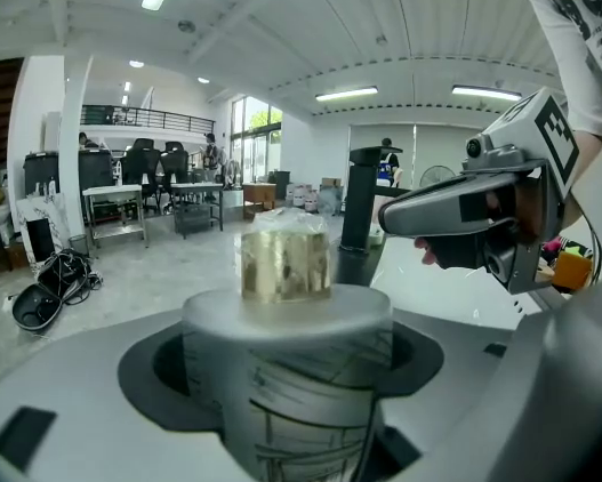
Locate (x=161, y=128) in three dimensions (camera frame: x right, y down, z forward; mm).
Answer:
(-6113, -4848, 5246)

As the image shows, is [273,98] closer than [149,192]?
No

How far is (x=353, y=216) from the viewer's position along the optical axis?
31.5 cm

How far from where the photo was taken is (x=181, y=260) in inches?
71.49

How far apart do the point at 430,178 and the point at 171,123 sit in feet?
32.22

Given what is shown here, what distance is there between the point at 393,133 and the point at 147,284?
5958 mm

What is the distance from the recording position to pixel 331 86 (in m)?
2.90

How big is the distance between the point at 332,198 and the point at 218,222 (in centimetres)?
308.7

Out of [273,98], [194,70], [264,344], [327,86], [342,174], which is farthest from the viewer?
[342,174]

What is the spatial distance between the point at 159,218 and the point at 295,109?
4.41 meters

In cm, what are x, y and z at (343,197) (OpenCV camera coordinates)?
(128.6, -130.7, 504.5)

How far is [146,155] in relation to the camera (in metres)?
1.78

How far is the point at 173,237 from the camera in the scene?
7.714ft

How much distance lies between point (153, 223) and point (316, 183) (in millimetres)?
4641

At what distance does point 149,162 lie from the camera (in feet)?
6.10

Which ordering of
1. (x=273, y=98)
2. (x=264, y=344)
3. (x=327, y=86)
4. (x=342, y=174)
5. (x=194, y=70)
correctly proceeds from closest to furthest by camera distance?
(x=264, y=344), (x=194, y=70), (x=327, y=86), (x=273, y=98), (x=342, y=174)

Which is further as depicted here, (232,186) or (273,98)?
(232,186)

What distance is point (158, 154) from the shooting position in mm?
1947

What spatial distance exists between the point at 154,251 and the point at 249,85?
3.75 meters

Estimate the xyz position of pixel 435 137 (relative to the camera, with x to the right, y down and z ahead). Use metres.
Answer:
(3.637, -2.598, 3.492)

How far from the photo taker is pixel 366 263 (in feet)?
1.08

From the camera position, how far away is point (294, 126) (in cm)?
519.2

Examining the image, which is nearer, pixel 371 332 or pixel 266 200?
pixel 371 332
